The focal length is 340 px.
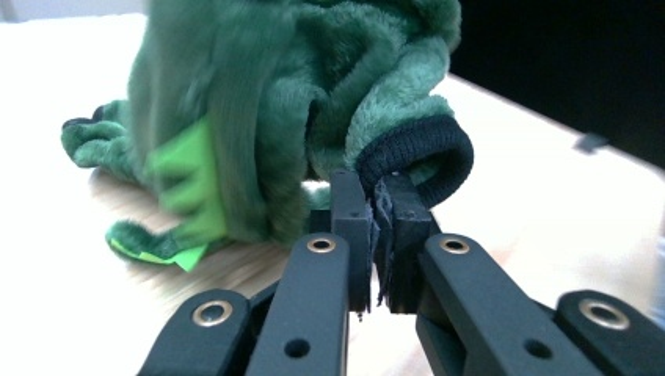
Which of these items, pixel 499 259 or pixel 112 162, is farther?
pixel 499 259

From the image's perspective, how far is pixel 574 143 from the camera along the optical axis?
1.238ft

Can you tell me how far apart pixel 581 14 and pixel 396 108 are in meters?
0.53

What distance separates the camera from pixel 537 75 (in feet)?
1.76

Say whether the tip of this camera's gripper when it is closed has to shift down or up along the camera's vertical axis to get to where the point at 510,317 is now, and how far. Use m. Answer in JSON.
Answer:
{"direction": "down", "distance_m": 0.018}

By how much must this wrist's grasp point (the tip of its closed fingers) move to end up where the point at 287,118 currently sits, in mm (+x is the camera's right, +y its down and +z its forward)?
(-27, -28, 15)

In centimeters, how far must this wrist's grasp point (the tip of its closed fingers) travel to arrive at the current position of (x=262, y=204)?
5.2

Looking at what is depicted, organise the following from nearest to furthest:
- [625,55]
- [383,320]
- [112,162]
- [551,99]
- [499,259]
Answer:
[383,320], [112,162], [499,259], [625,55], [551,99]

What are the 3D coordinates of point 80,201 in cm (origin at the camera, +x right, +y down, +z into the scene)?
(-14.9, 0.8, 20.0)

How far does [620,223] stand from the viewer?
27.6 cm

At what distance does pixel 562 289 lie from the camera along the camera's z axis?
0.21m

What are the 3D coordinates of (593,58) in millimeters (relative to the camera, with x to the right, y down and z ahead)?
(368, -183, 475)

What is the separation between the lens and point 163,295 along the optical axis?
166mm

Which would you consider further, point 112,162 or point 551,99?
point 551,99

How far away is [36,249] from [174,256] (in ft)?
0.24

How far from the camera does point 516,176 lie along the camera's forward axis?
0.30m

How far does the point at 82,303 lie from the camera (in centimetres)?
15.6

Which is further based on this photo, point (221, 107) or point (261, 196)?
point (261, 196)

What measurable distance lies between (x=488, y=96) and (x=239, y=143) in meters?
0.40

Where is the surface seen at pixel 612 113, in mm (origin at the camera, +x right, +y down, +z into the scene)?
(397, -106, 479)

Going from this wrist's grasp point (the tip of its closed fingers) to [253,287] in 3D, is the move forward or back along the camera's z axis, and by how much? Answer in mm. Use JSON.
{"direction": "forward", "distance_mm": 66}

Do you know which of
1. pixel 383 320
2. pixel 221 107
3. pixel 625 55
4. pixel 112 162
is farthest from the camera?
pixel 625 55

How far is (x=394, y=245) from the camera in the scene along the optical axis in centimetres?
8.2

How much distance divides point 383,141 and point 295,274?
2.24 inches

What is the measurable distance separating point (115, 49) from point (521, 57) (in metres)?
0.57

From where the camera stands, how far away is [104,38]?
372 millimetres

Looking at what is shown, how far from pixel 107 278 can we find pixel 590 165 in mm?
419
